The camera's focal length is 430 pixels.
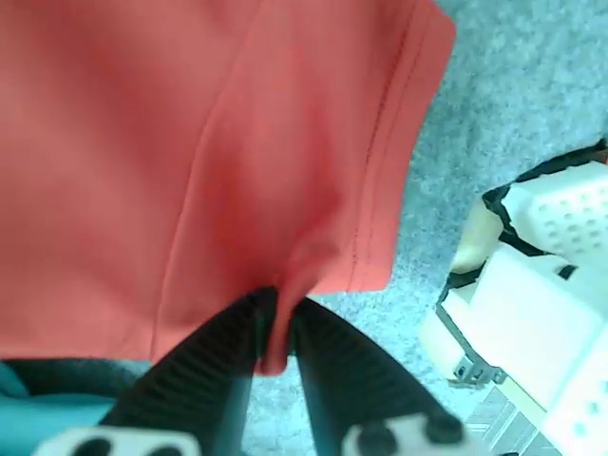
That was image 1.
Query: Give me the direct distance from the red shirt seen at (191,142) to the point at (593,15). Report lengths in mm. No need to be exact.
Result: about 162 mm
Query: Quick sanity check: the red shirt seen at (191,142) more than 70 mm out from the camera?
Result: yes
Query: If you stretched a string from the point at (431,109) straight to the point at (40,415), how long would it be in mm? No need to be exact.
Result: about 164 mm
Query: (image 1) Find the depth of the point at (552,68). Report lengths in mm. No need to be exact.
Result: about 171 mm
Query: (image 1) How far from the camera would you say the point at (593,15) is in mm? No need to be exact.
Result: about 166 mm
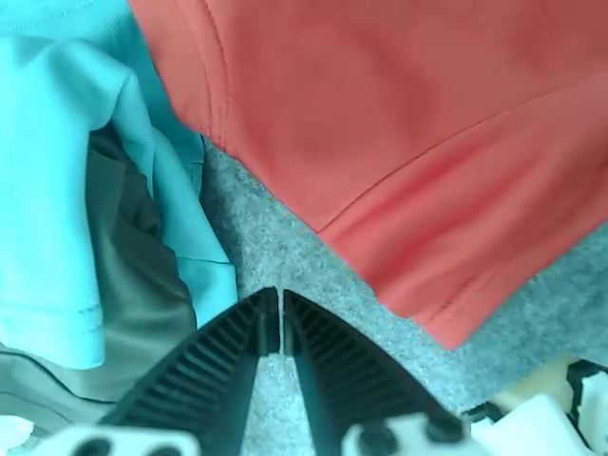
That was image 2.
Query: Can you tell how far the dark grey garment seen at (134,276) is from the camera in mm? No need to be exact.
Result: about 134 mm
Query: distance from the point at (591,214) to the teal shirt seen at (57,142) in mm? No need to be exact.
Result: about 194 mm
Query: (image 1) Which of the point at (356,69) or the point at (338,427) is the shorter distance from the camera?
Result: the point at (338,427)
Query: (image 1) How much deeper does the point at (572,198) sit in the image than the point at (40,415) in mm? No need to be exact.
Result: about 50 mm
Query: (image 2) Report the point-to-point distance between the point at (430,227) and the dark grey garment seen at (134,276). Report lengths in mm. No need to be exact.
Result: about 111 mm
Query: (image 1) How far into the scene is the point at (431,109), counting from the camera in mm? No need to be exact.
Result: about 157 mm
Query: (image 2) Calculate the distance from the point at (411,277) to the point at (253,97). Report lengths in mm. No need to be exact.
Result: about 95 mm
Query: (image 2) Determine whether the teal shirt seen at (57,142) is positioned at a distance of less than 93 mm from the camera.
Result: no
